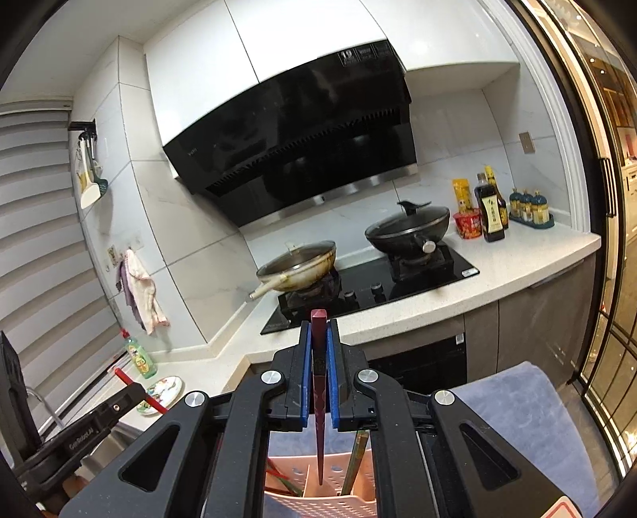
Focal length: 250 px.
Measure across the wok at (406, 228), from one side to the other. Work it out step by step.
Actual size ≈ 18.9 cm
Opposite edges: (400, 257), (412, 202)
Size in the image = √((412 - 400)² + (257 - 202)²) = 56 px
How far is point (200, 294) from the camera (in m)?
0.815
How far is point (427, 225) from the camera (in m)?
0.694
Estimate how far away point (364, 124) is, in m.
0.796
